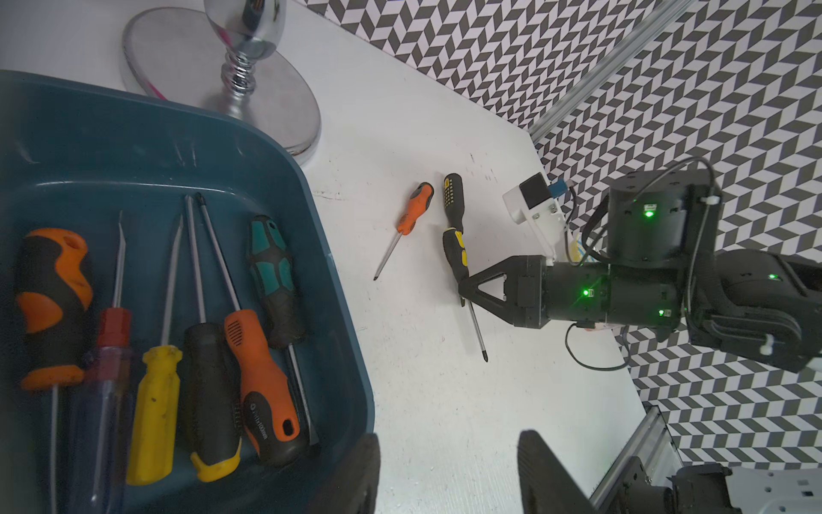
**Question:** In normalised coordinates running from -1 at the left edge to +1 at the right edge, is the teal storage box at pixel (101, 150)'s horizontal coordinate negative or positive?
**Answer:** negative

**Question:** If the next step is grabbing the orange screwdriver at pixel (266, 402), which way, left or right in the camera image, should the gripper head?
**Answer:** left

